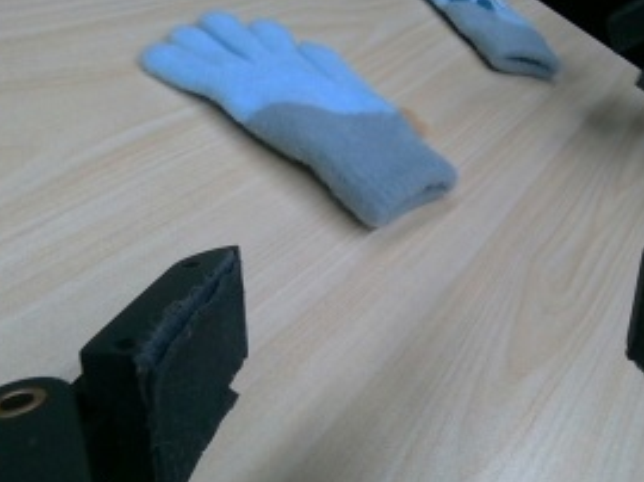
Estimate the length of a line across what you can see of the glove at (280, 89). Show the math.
Physical span ≈ 13.1 cm
Opposite edges: (190, 26), (434, 197)
Span in the image = √((434 − 190)² + (197 − 26)²) = 298 px
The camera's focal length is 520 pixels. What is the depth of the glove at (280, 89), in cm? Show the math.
Depth = focal length × physical span ÷ span in the image = 520 × 13.1 ÷ 298 = 22.9 cm
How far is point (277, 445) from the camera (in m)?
0.133
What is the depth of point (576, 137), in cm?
30.5
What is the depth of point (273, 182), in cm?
19.2
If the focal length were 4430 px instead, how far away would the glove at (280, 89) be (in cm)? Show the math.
Depth = focal length × physical span ÷ span in the image = 4430 × 13.1 ÷ 298 = 194.7 cm
